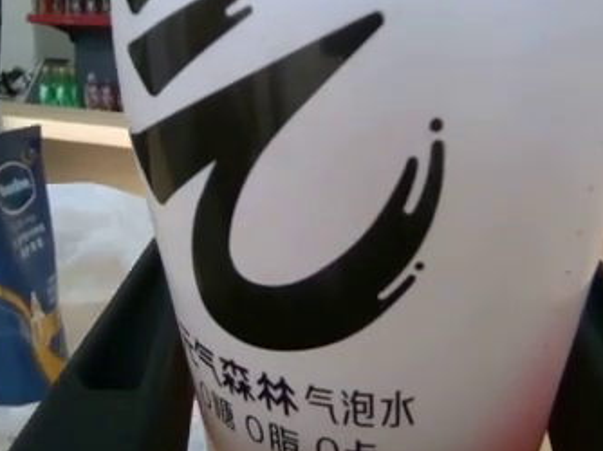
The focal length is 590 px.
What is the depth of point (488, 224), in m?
0.062
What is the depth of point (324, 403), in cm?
7.3
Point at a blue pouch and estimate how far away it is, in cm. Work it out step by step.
Location: (20, 341)
Edges: (5, 132), (24, 402)
Span in pixels = √((24 − 5)² + (402 − 132)²) = 271 px
Physical span ≈ 17.0 cm
Distance from the camera = focal length × physical span ÷ span in pixels = 590 × 17.0 ÷ 271 = 37.0 cm
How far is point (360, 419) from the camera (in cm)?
7.3
